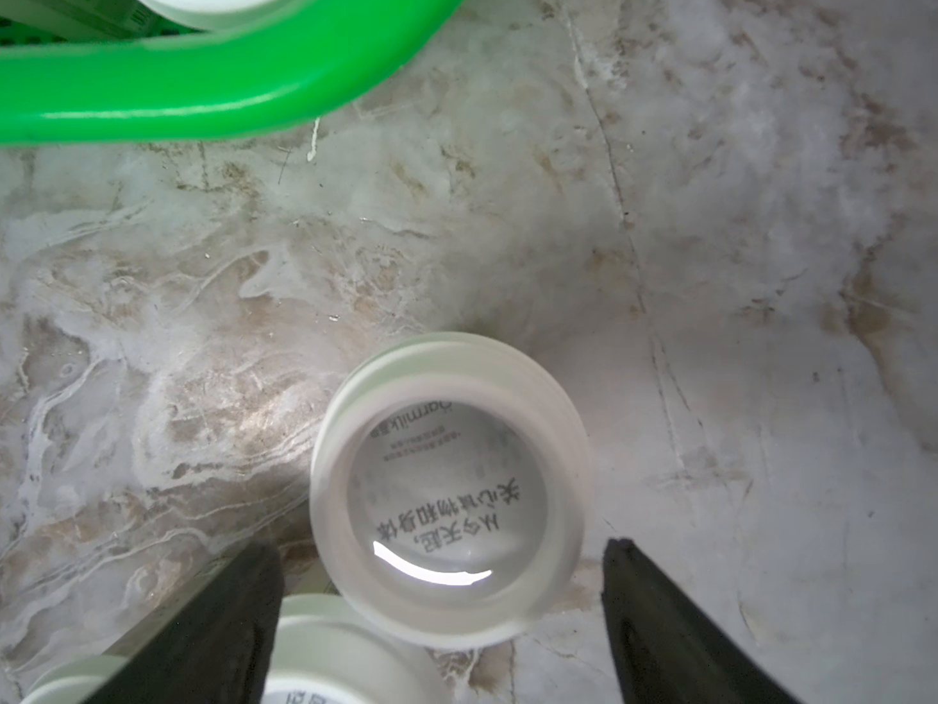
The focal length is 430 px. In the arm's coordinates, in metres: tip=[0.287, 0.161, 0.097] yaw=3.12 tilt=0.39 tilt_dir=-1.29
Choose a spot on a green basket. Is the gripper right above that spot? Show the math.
Green basket: pixel (201, 85)
Going straight down, the gripper lands at: (451, 521)
Offset right in the picture ≈ -0.041 m
Offset up in the picture ≈ 0.089 m
Picture right, in the arm's axes = (cos(yaw), sin(yaw)) = (cos(3.12), sin(3.12)) = (-1.000, 0.022)
Picture up, in the arm's axes = (-sin(yaw), cos(yaw)) = (-0.022, -1.000)
Move = offset right × picture right + offset up × picture up = -0.041 × (-1.000, 0.022) + 0.089 × (-0.022, -1.000) = (0.039, -0.090) m
Goal = tip + move = (0.287, 0.161) + (0.039, -0.090) = (0.326, 0.071) m
Length of the move = √(0.039² + (-0.090)²) = 0.098 m
Lined up (within 0.02 m)? 0.098 ≥ 0.02, so no
